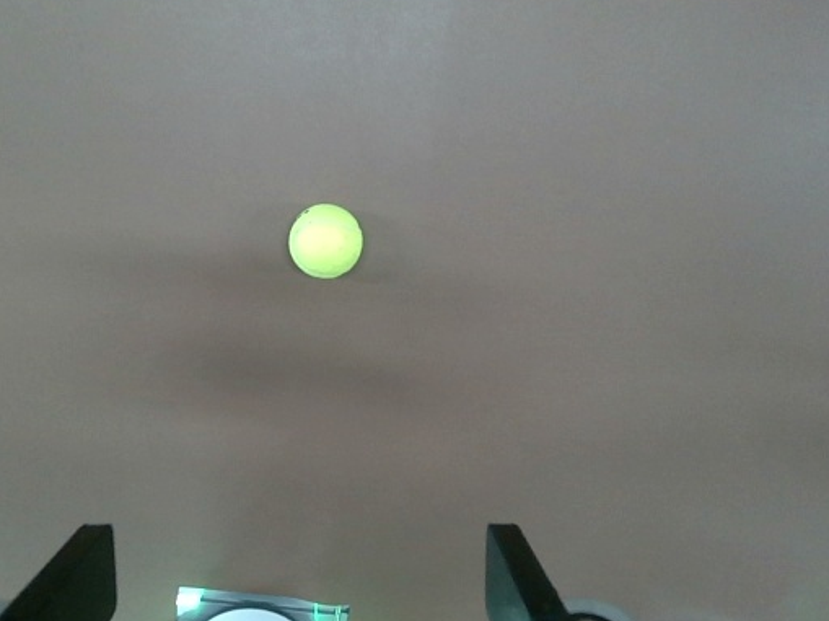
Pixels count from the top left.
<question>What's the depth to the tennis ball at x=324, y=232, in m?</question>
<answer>0.545</answer>
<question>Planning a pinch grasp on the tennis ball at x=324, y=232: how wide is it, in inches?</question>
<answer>2.5</answer>
